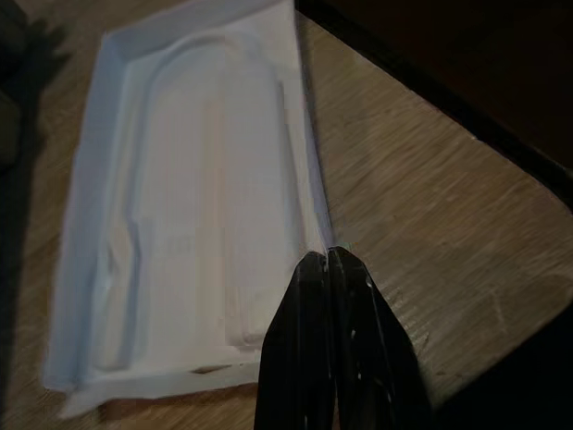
### Which has the larger depth value, point (469, 300) or point (265, 84)?
point (265, 84)

### Point (265, 84) from point (373, 88), distance?
4.4 centimetres

### distance from point (43, 264) to point (161, 329)?
7.9 centimetres

### is point (290, 23) more distant from the lens than point (409, 230)
True or false?
true

### Does the camera see point (161, 329) at a greater distance than point (373, 88)? True or false?
false

### How far does point (43, 264) lie from the point of view of this shot?
16.5 centimetres

### What distance is there between point (290, 23) and point (409, 230)?
10.9 centimetres

